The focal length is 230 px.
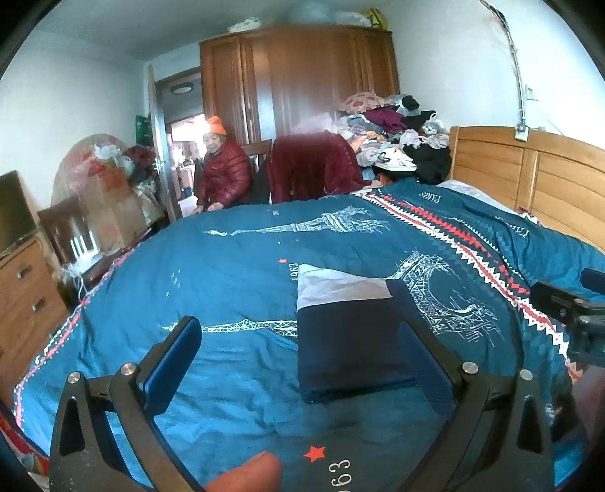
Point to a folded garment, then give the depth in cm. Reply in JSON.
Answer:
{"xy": [339, 340], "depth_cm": 38.9}

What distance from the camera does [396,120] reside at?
1487 mm

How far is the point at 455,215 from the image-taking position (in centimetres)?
80.0

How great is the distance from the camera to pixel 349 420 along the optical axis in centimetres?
26.8

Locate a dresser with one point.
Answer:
[27, 295]

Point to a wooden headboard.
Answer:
[529, 178]

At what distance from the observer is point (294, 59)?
160.7 centimetres

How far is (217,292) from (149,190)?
6.354 feet

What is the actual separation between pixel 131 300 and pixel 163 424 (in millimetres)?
419

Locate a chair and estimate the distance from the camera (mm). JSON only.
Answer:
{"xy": [313, 167], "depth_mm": 1532}

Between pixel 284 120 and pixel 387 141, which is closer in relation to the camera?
pixel 387 141

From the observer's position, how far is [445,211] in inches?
34.18

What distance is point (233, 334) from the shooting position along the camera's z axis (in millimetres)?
449

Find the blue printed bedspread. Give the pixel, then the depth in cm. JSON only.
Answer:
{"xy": [234, 257], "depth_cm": 75.2}

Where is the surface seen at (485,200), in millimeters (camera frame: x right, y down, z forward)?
(928, -262, 875)

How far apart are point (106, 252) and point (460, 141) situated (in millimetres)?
2589

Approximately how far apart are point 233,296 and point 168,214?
81.94 inches

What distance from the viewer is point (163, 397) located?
0.06m

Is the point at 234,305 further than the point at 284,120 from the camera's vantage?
No

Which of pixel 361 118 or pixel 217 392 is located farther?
pixel 361 118

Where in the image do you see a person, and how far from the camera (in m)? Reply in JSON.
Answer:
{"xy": [223, 170], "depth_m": 1.528}

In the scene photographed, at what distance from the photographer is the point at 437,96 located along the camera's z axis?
125.1 centimetres

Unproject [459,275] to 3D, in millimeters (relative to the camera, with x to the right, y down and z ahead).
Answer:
(419, 61, 509)
